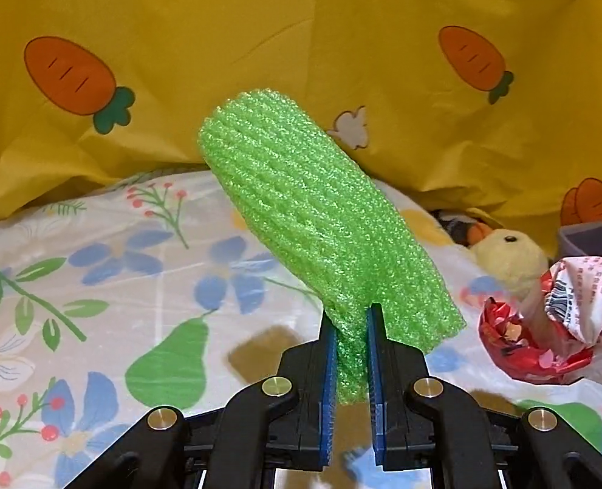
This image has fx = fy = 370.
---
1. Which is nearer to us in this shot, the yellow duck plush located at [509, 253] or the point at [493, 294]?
the point at [493, 294]
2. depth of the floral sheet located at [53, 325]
9.9 in
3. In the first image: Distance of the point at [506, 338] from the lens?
5.8 in
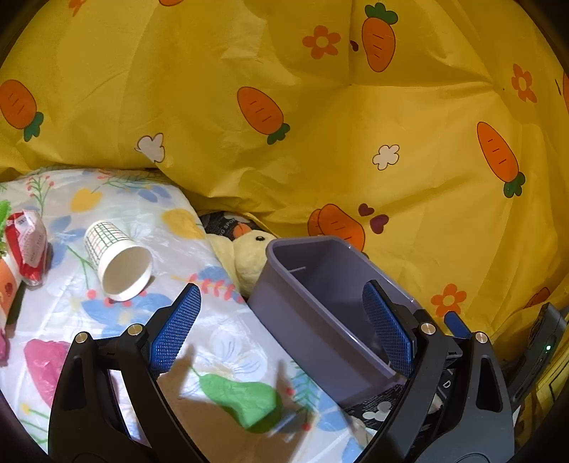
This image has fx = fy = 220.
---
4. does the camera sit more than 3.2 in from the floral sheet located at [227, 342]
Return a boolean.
true
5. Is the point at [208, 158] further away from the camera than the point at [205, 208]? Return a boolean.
false
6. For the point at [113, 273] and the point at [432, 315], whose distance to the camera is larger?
the point at [432, 315]
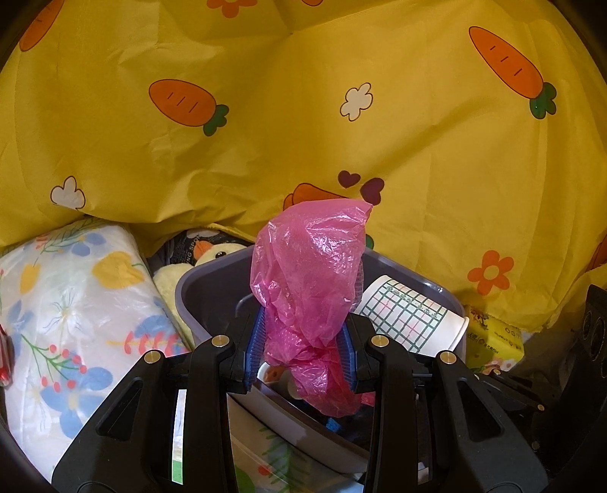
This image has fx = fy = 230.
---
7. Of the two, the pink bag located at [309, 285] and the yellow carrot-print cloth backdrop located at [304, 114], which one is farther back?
the yellow carrot-print cloth backdrop
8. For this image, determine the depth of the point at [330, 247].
3.4 in
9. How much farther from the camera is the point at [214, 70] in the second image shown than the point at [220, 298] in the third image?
4.5 in
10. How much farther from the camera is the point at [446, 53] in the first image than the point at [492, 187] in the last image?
8.4 in
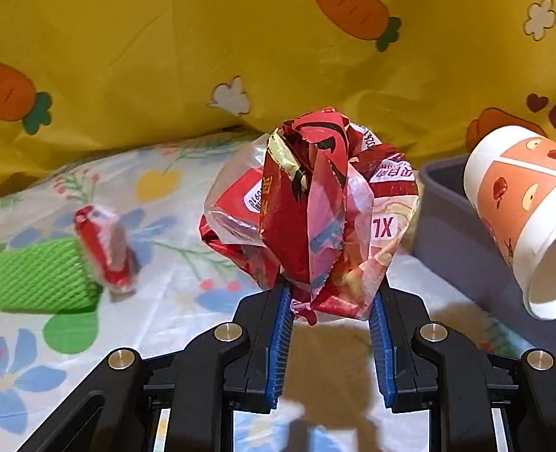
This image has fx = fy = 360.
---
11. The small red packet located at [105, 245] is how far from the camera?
10.6 in
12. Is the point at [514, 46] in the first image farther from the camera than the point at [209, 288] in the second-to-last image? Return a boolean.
true
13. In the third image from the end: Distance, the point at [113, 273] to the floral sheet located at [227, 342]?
5.4 in
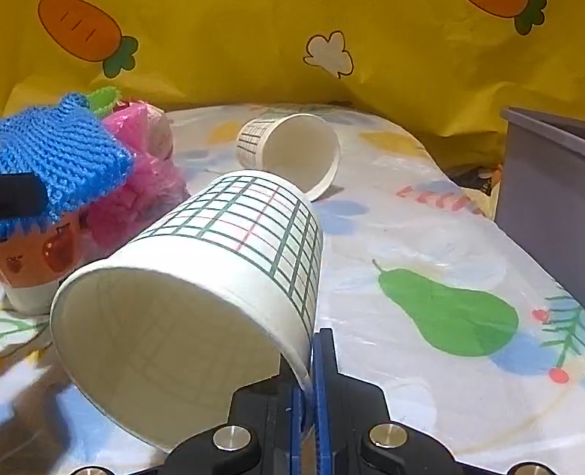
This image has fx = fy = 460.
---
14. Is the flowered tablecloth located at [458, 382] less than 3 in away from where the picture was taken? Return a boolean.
false
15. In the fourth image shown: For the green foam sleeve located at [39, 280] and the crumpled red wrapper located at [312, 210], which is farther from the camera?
the green foam sleeve
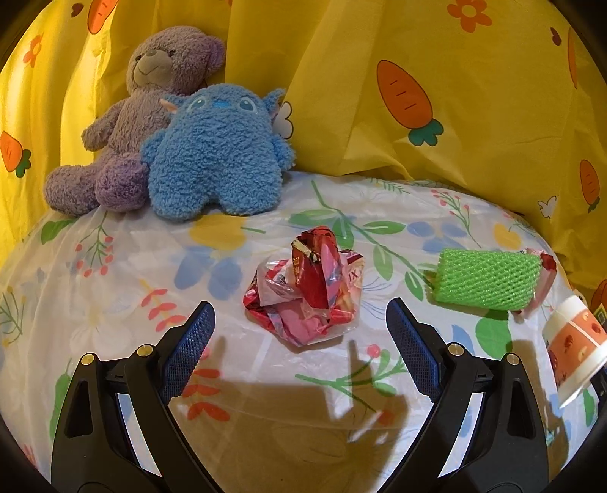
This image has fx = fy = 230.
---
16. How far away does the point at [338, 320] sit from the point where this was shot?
4.9 in
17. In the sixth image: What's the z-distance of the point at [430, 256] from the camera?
9.4 in
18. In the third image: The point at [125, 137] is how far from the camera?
10.6 in
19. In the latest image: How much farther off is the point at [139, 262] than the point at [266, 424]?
3.2 in
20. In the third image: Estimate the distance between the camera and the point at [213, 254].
13.7 in
